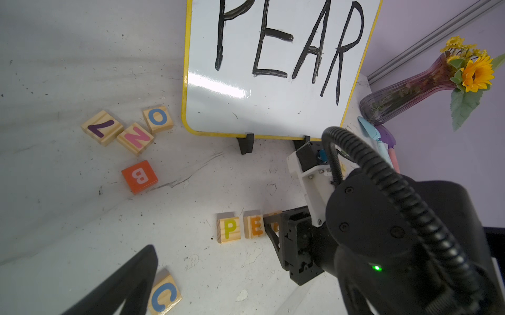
fingertips to the whiteboard at (x=248, y=92), forward component along the gripper's axis only?
Answer: 22.7 centimetres from the fingertips.
how much to nudge the hand left or right for the block at (x=102, y=127)
Answer: It comes to 17.4 centimetres to the left.
Find the gripper displacement, left-right and up-down in the camera view, that aligns it with the whiteboard at (x=248, y=92).
Answer: Adjust 0.0 centimetres to the left and 4.5 centimetres up.
At what distance from the camera does the block at (x=102, y=127) appear?
Answer: 21.2 centimetres, roughly.
Going by the picture from the wrist, should the gripper shift up or shift down to point at the block at (x=102, y=127)?
Answer: Up, as the camera sees it.
